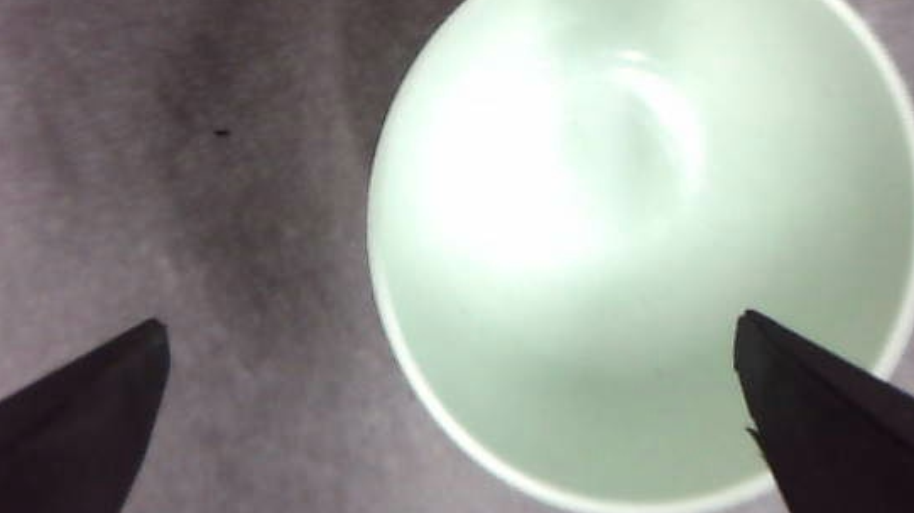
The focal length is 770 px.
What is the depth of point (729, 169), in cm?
22.9
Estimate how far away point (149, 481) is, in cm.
21.8
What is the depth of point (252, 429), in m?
0.222
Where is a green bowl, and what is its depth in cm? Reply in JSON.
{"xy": [649, 211], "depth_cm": 23.4}
